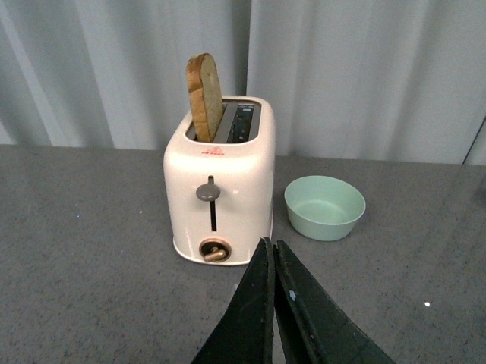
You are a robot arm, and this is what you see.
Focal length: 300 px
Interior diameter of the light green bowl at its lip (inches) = 4
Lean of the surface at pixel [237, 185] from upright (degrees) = 8
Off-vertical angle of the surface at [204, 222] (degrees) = 2
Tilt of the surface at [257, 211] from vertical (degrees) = 1
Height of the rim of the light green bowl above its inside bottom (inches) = 2
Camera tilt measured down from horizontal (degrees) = 32
